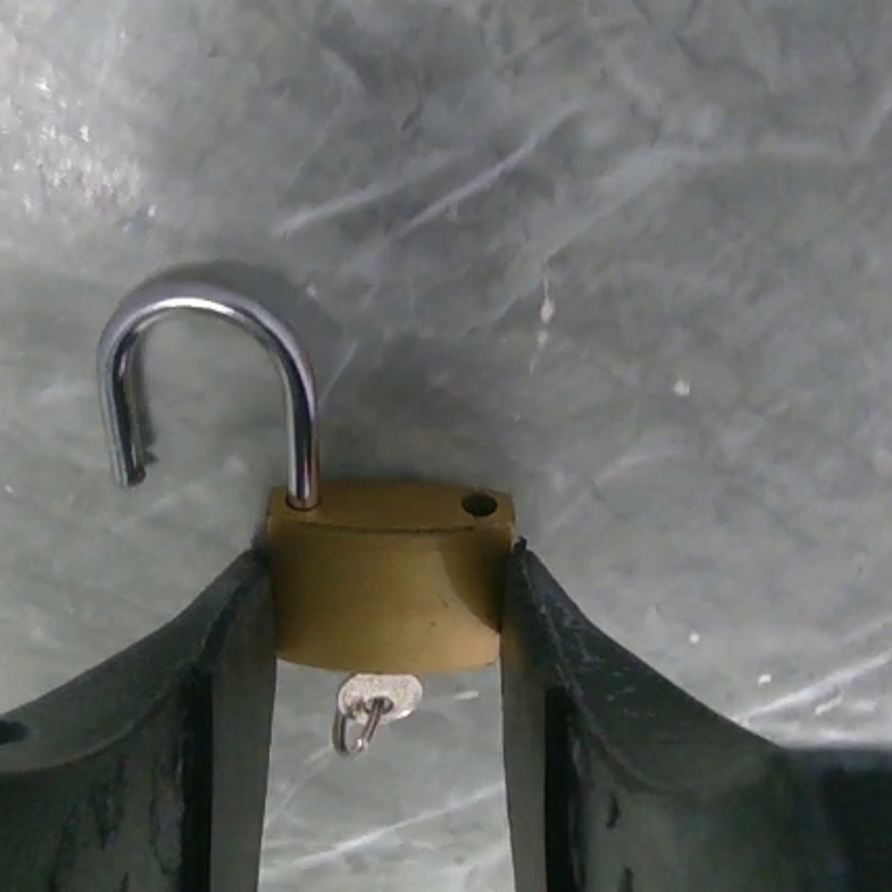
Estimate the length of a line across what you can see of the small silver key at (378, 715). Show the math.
Real size ≈ 1.3 cm
Opposite edges: (335, 715), (408, 715)
Apparent size = 408 - 335 = 73 px
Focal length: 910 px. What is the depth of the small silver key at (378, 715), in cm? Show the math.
Depth = focal length × real size / apparent size = 910 × 1.3 / 73 = 16.2 cm
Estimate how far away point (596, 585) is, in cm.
16.4
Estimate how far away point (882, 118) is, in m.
0.119
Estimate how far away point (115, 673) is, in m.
0.091
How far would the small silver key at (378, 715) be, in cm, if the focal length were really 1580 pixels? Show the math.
Depth = focal length × real size / apparent size = 1580 × 1.3 / 73 = 28.1 cm
